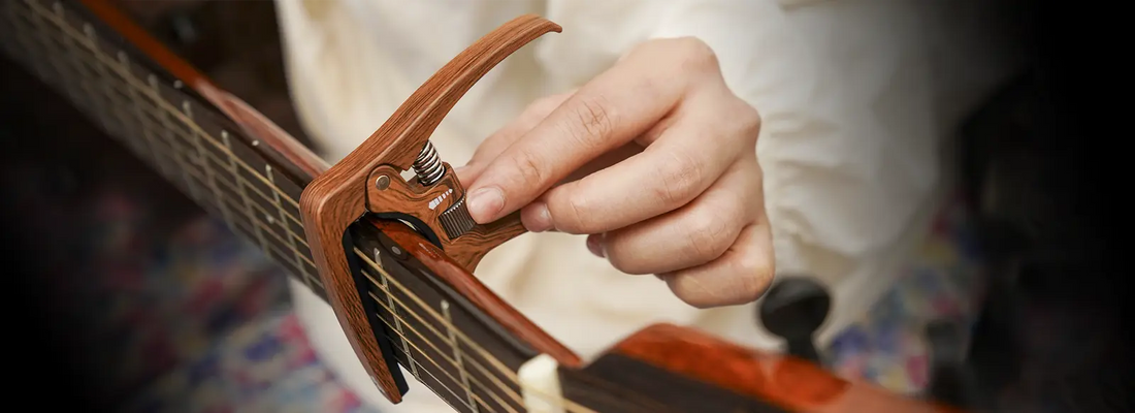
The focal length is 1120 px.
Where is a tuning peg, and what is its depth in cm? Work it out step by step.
Pixel: (796, 313)
Endpoints: (790, 276), (803, 357)
Span in the image = sqrt((803 - 790)**2 + (357 - 276)**2) = 82 px
Actual span ~ 2.5 cm
Distance = focal length * actual span / span in the image = 1120 * 2.5 / 82 = 34.1 cm
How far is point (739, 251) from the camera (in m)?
0.304
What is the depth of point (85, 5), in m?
0.362
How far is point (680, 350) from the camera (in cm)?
22.1
